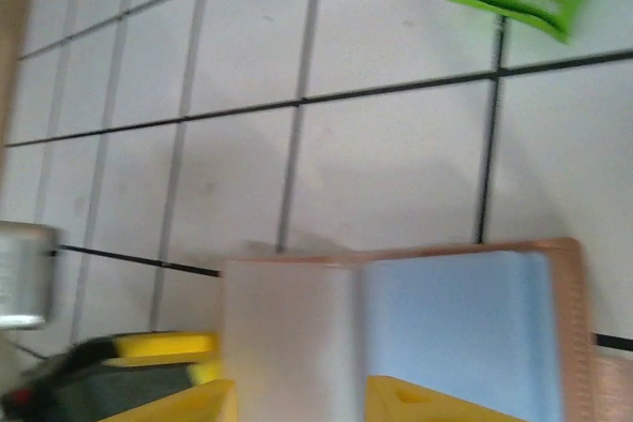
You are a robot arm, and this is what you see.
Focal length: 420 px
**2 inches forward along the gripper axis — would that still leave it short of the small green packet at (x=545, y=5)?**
yep

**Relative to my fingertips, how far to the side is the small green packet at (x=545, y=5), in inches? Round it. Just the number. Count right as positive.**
+3

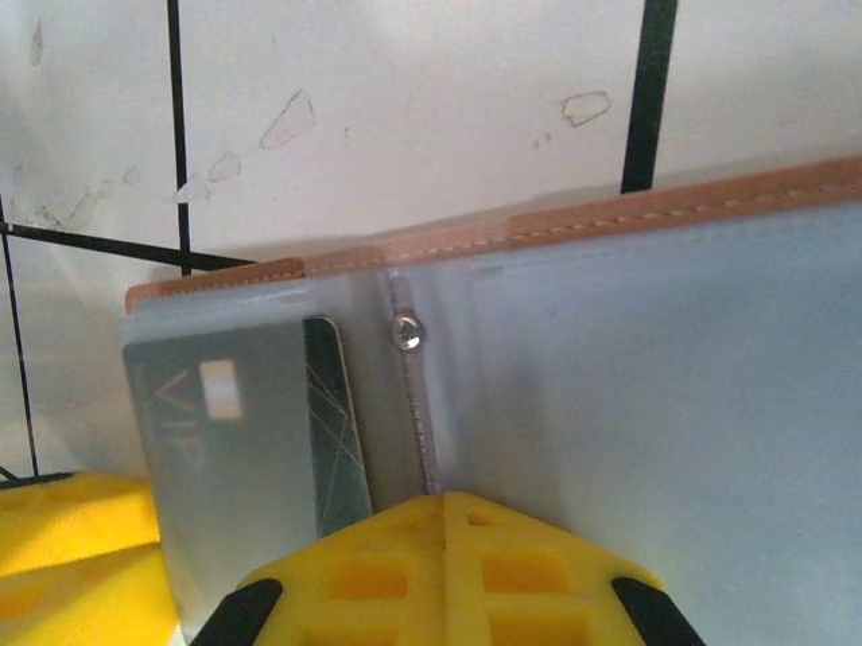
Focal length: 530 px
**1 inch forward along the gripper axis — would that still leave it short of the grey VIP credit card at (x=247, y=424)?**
nope

